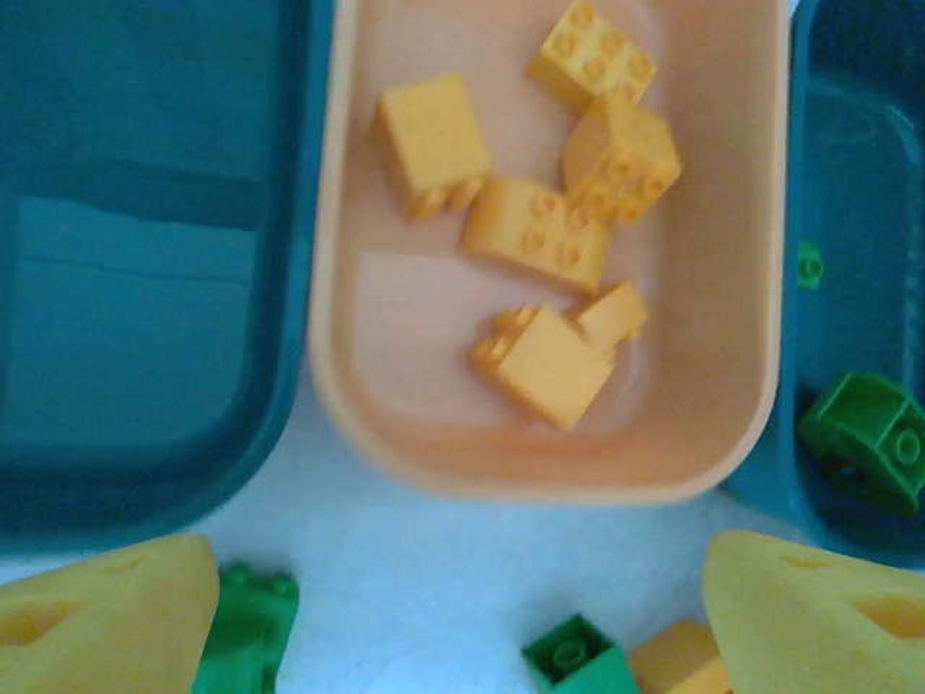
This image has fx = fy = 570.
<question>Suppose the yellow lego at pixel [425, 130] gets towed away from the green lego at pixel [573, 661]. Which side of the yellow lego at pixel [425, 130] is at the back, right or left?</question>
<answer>right</answer>
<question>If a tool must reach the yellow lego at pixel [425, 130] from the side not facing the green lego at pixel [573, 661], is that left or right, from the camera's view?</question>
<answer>left</answer>
